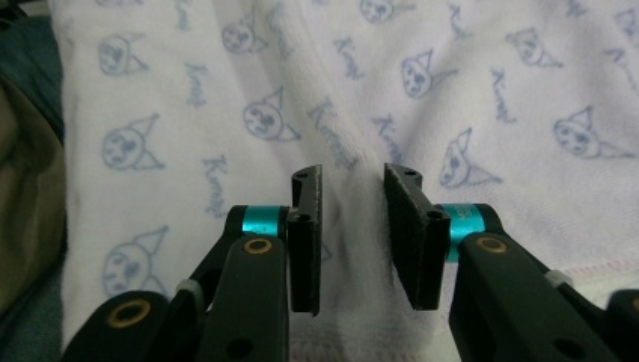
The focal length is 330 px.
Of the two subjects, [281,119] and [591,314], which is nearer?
[591,314]

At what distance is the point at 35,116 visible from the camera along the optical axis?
0.256 m

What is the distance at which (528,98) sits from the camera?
0.143 m

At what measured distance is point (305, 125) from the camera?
117 mm

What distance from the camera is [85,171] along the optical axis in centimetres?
10.8

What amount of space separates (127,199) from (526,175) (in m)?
0.138

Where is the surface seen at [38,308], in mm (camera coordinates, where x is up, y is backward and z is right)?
(-77, -198, -170)

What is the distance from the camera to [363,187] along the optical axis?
10.1 centimetres

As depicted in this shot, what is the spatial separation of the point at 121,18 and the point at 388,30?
13.1cm

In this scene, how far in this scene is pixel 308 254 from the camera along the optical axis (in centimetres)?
7.5

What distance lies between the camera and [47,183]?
0.231 meters

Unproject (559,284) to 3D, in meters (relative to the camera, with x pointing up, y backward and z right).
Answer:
(-0.019, -0.062, 0.046)

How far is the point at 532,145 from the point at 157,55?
0.162 meters

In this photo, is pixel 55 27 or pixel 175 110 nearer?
pixel 175 110

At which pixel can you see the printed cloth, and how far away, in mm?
(315, 91), 121 mm

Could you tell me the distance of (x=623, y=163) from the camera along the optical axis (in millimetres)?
126

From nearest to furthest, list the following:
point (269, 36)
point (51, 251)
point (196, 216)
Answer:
point (196, 216) < point (269, 36) < point (51, 251)
